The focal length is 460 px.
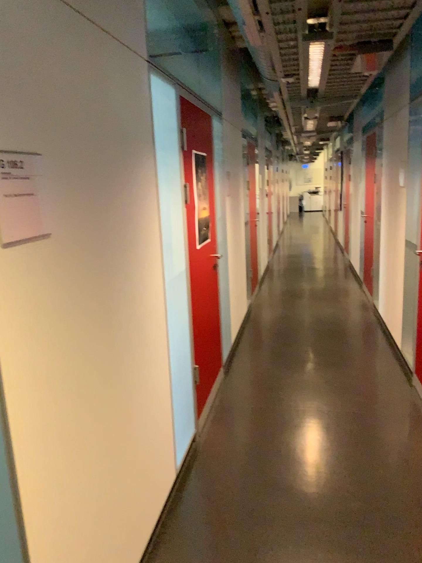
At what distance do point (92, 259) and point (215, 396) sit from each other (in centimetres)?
226

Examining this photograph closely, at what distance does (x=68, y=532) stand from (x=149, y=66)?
1908 mm

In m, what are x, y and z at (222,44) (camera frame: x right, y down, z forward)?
(0.10, -1.95, 3.91)

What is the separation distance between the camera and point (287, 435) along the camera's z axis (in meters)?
2.96

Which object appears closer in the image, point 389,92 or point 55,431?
point 55,431

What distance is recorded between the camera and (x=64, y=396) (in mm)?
1354

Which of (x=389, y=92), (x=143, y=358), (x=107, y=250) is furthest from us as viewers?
(x=389, y=92)

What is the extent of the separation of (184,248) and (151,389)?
1.02m

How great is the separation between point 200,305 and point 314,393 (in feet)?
3.68

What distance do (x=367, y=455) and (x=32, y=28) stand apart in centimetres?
267

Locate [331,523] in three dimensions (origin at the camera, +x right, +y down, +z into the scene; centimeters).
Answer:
(57, 117, 219)

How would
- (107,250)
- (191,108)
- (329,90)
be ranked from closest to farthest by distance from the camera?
(107,250) < (191,108) < (329,90)

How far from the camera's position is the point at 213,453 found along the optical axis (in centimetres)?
280

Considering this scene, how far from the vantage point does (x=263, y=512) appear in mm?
2281

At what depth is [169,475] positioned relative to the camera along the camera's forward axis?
7.27 ft

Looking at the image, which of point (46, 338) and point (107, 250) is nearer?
point (46, 338)

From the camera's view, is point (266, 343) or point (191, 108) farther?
point (266, 343)

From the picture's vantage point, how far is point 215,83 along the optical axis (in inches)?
156

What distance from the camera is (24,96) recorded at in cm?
116

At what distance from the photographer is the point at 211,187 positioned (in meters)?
3.56

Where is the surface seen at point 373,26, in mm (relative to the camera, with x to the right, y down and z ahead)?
(793, -1205, 2248)

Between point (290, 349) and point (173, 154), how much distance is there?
2.46 meters

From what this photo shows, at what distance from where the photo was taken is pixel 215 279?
3.54 metres
